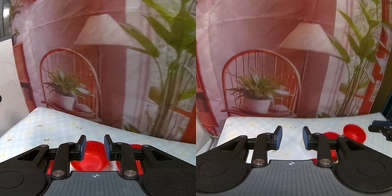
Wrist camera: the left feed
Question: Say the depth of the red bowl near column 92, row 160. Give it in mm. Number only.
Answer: 352

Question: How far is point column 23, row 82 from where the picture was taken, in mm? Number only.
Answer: 828

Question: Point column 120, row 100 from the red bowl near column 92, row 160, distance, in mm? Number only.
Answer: 272

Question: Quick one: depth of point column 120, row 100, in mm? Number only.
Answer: 518

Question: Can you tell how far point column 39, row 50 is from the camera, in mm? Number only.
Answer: 609

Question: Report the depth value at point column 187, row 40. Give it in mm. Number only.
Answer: 285

